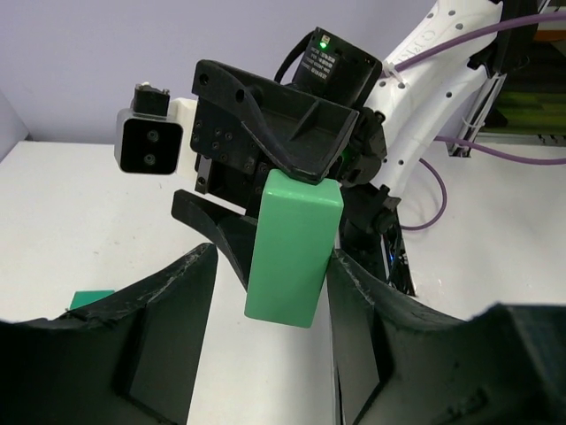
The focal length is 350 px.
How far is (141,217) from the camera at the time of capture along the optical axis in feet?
2.13

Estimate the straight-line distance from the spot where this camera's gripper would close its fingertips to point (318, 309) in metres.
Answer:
0.42

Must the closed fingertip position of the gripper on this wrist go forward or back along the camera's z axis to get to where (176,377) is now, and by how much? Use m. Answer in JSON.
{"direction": "back", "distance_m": 0.051}

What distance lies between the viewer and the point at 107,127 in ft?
2.61

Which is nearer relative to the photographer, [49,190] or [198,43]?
[198,43]

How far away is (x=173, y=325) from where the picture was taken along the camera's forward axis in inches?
3.79

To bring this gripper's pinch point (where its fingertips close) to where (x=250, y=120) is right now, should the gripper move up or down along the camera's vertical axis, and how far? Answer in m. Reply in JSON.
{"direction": "up", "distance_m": 0.067}

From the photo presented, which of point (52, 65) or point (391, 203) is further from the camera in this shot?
point (52, 65)

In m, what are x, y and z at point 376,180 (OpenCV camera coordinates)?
(0.130, -0.049, 0.483)

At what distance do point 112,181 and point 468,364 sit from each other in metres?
0.77

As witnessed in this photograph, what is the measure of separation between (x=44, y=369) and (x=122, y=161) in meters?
0.22

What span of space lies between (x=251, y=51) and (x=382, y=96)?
0.39 metres

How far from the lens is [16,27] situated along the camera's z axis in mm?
637

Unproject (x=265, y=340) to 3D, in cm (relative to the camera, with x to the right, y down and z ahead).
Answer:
(-2.5, 18.1, 50.4)

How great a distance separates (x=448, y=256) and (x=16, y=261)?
0.74 m

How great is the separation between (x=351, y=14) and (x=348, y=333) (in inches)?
25.02

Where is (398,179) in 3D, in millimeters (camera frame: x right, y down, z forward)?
(158, -50, 476)

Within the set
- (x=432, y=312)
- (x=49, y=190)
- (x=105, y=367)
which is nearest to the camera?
(x=105, y=367)

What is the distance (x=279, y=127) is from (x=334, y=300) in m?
0.11

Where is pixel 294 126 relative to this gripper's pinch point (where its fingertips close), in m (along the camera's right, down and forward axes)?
(0.012, -0.068, 0.051)

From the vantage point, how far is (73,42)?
65.3cm

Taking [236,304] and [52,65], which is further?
[52,65]

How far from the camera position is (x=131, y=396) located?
71 millimetres

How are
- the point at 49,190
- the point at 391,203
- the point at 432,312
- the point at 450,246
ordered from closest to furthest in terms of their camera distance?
the point at 432,312 → the point at 391,203 → the point at 450,246 → the point at 49,190

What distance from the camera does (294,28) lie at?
0.62 meters

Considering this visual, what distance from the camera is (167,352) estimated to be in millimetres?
92

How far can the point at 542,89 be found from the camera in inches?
106.31
